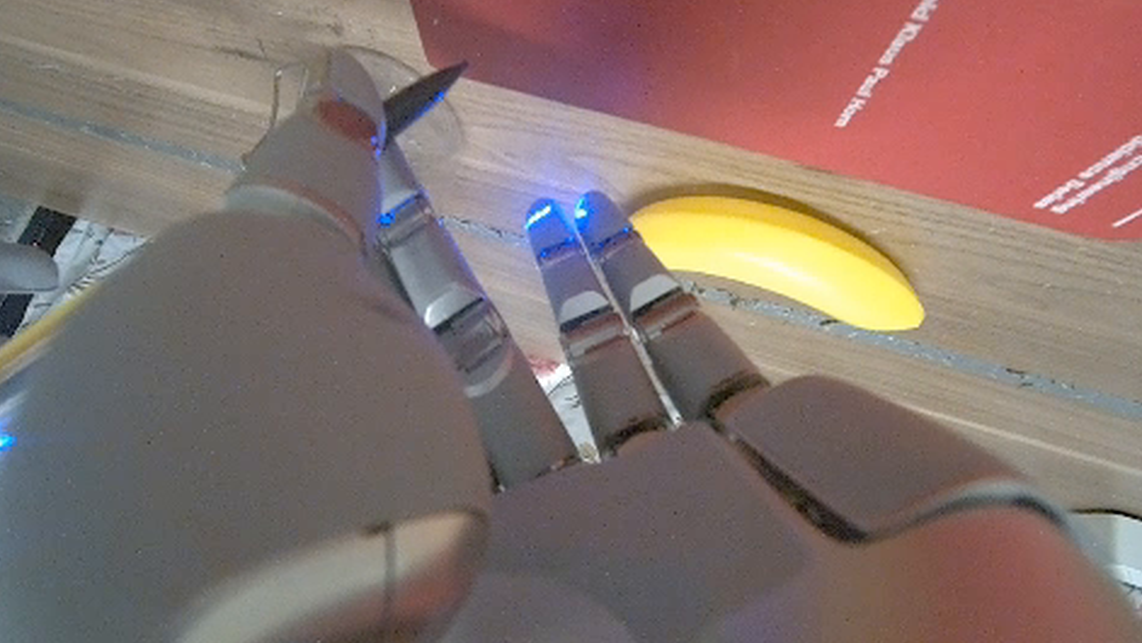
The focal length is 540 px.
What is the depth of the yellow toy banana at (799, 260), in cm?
26.0
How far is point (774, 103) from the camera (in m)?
0.16
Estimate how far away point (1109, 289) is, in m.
0.24
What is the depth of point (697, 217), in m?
0.26
